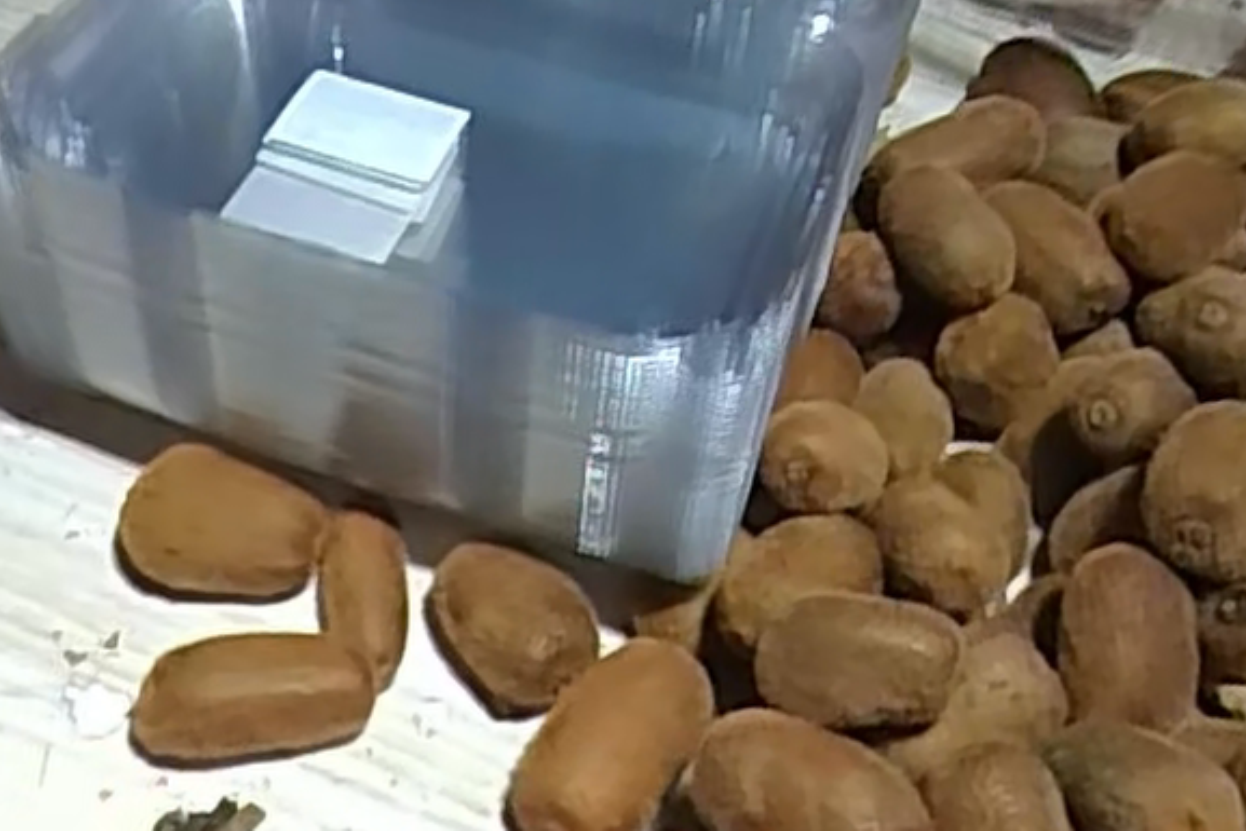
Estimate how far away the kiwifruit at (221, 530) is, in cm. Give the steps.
Edge pixels: (117, 521), (327, 521)
Physical span: about 7.5 cm
Apparent span = 327 - 117 = 210 px
Focal length: about 1530 px
Depth = focal length * physical span / apparent span = 1530 * 7.5 / 210 = 54.6 cm
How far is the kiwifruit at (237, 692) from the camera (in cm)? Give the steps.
Edge pixels: (129, 714), (373, 680)
Physical span: about 8.1 cm
Apparent span = sqrt((373 - 129)^2 + (714 - 680)^2) = 246 px
Depth = focal length * physical span / apparent span = 1530 * 8.1 / 246 = 50.4 cm
